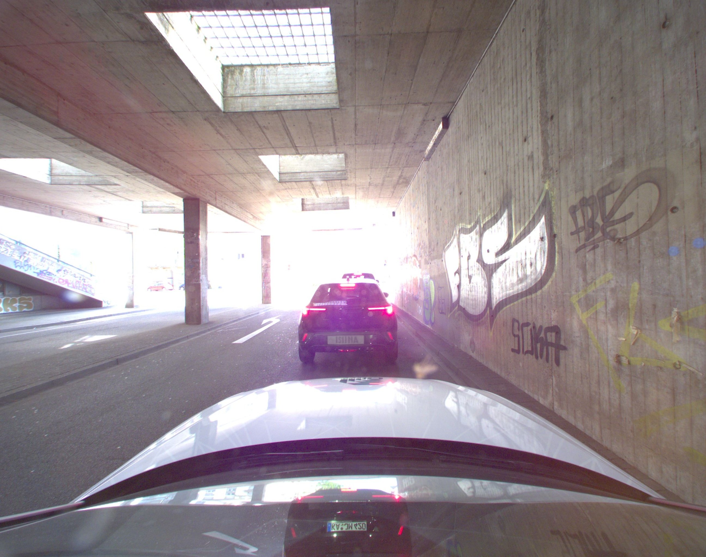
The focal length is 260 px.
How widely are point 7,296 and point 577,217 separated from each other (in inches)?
851

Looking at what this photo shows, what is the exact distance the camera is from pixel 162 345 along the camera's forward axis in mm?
5966

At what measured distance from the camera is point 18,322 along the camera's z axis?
1073 centimetres

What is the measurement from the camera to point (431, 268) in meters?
7.17

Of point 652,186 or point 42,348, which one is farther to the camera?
point 42,348

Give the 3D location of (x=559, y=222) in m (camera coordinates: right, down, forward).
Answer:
(2.03, -0.55, 2.66)

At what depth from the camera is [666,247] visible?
69.2 inches

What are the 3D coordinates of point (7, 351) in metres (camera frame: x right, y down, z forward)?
(-7.92, 1.67, 5.96)

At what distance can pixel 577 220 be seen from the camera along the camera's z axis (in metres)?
2.46

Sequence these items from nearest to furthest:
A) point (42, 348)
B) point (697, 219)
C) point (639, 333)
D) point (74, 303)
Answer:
point (697, 219), point (639, 333), point (42, 348), point (74, 303)

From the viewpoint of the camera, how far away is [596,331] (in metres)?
2.27

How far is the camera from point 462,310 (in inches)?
203

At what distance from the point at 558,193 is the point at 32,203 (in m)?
17.5

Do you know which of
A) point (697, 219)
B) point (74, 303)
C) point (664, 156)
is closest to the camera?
point (697, 219)

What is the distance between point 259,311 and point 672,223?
12.4 m

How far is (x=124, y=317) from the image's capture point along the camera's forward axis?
12.0m

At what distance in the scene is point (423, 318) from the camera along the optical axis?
8.20 metres

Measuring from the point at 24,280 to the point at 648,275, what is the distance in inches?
826

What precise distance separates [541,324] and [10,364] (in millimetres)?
8921

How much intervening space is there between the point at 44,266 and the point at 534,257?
1963 cm

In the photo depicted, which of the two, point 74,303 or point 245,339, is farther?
point 74,303

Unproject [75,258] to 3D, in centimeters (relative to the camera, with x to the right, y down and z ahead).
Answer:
(-1701, -112, 1590)

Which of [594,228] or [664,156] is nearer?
[664,156]
